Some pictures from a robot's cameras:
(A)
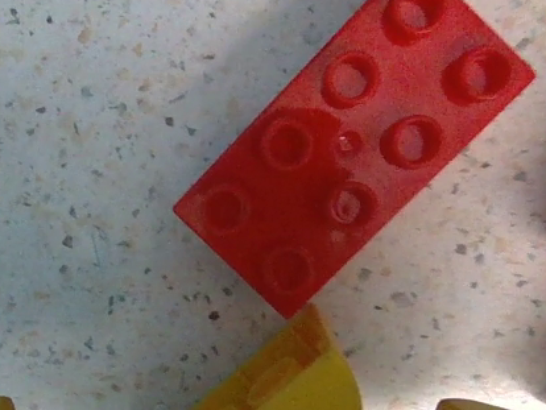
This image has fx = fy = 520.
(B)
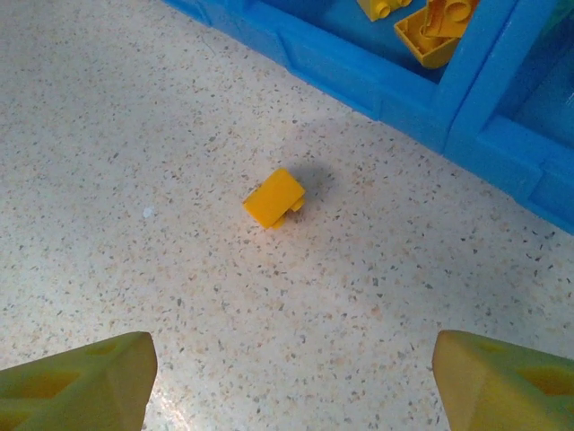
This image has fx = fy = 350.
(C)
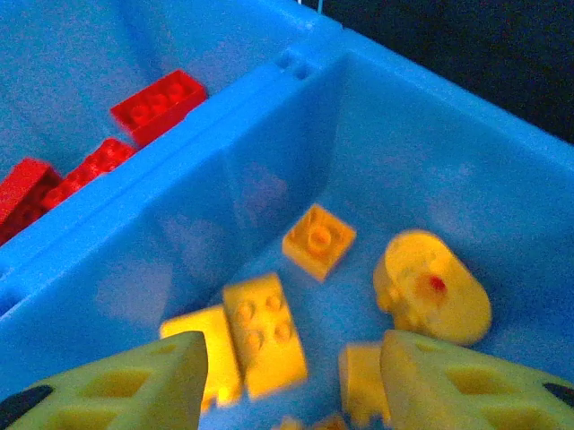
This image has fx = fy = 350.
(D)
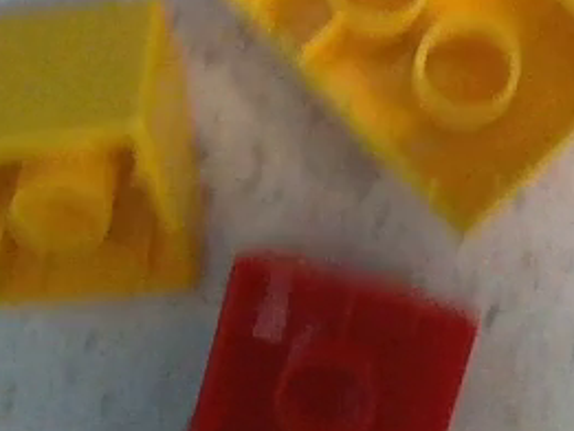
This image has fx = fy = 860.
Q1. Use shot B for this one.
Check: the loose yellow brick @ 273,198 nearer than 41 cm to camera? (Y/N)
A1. Y

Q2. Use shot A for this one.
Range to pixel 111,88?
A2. Approximately 11.3 cm

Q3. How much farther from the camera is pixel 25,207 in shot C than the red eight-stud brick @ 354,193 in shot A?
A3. 11.2 cm

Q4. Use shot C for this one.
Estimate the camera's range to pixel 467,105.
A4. Approximately 13.7 cm

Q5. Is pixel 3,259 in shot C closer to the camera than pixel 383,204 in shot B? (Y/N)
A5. Y

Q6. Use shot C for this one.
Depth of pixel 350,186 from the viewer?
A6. Approximately 21.5 cm

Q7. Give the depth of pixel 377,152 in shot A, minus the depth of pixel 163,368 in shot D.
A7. -3.5 cm

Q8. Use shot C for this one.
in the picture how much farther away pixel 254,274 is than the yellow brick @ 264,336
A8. Approximately 3.5 cm

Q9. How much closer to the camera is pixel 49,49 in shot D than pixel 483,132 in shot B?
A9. 3.3 cm

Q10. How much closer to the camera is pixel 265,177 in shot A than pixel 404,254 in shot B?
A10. 10.1 cm

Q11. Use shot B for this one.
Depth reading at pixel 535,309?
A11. Approximately 17.2 cm

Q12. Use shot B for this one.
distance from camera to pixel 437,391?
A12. Approximately 17.3 cm

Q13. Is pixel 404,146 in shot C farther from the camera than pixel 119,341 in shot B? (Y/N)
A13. Y

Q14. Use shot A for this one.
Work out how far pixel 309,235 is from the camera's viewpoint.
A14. Approximately 9.6 cm

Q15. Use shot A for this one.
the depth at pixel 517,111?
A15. Approximately 11.7 cm

